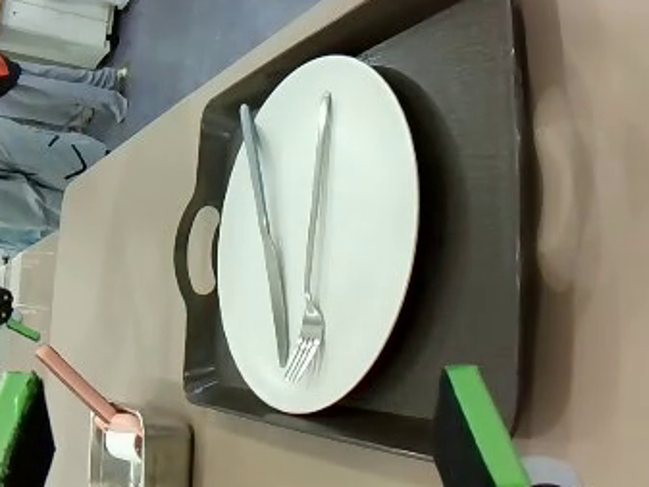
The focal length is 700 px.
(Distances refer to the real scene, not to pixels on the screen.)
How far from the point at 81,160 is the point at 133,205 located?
1.14 metres

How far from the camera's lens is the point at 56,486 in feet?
3.60

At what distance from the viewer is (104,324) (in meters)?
0.95

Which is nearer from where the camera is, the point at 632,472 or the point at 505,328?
the point at 632,472

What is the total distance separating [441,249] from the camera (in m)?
0.42

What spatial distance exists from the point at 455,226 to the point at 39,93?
3.95 meters

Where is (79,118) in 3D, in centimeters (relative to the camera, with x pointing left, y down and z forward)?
(152.2, -77.7, 413.3)

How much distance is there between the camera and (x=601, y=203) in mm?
328

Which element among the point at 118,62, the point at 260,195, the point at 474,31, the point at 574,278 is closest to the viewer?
the point at 574,278

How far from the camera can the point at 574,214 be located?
342 millimetres

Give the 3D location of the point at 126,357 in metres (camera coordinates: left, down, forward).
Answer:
(0.252, 0.148, 0.865)

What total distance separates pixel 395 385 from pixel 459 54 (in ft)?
0.69

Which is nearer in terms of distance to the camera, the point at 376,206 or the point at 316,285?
the point at 376,206

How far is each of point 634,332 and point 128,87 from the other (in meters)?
4.04

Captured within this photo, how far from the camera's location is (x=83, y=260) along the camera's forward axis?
3.565 feet

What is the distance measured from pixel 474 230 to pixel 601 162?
9.1 centimetres

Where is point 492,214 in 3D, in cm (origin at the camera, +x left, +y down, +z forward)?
(-9.4, -1.6, 38.6)

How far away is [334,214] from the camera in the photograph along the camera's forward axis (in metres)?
0.49

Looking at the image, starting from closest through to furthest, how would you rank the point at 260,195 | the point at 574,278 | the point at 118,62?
1. the point at 574,278
2. the point at 260,195
3. the point at 118,62

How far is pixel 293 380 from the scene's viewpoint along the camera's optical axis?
0.50m

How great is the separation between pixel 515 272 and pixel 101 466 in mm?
607

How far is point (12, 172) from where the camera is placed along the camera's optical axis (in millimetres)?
1800

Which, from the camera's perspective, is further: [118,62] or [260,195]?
[118,62]
